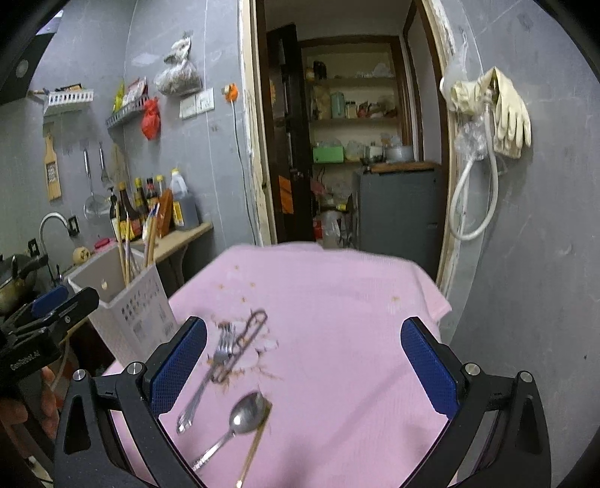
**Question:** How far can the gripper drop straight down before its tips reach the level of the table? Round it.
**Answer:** 15 cm

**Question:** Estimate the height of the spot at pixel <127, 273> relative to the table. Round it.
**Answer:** 13 cm

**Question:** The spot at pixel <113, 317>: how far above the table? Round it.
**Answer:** 12 cm

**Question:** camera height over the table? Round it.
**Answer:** 24 cm

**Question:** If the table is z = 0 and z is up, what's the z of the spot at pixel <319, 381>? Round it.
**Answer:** 0 cm

